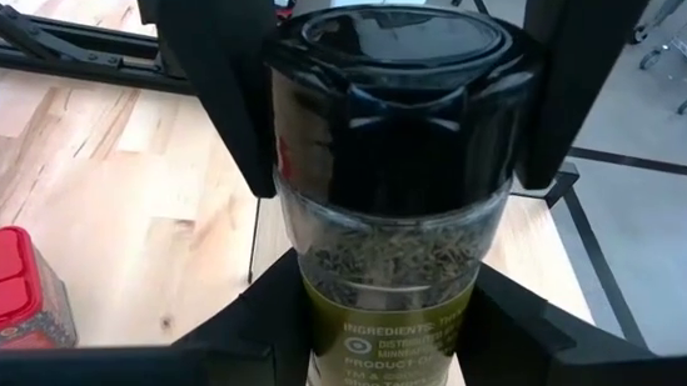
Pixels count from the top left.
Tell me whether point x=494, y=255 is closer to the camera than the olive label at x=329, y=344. No
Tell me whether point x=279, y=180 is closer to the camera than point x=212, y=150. Yes
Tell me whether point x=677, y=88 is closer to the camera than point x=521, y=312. No
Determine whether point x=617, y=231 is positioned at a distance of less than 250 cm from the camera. Yes
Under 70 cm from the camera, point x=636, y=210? No
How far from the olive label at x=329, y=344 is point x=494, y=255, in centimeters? 18.9 cm
